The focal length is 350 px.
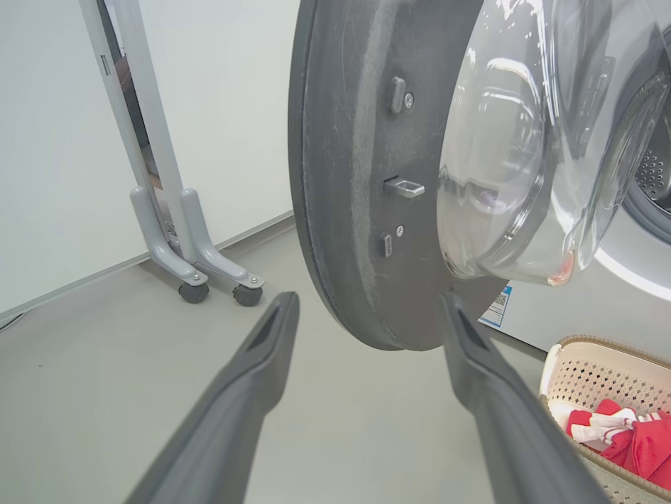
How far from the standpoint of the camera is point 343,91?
14.8cm

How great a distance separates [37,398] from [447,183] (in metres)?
0.768

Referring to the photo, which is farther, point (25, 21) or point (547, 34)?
point (25, 21)

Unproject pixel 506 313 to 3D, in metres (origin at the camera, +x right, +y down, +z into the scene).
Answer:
(0.333, 0.122, 0.647)

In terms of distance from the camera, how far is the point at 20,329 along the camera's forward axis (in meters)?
0.780

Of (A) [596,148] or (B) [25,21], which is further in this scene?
(B) [25,21]

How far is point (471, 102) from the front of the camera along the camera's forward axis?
186mm

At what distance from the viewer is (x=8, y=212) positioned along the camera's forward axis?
2.302 feet

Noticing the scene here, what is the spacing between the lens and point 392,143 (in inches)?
6.57

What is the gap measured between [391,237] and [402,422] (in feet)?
1.452

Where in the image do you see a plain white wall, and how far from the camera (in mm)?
(12,138), 664 mm

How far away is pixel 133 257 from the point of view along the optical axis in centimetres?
89.7

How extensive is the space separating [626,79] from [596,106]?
42mm

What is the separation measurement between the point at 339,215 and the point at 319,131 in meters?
0.041

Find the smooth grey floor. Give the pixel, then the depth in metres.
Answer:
(62, 394), 0.629 metres

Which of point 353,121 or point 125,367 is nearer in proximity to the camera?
point 353,121

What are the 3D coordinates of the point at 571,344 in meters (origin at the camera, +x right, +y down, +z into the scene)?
(0.355, 0.141, 0.487)

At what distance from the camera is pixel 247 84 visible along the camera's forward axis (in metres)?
0.817

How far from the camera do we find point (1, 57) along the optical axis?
601 millimetres
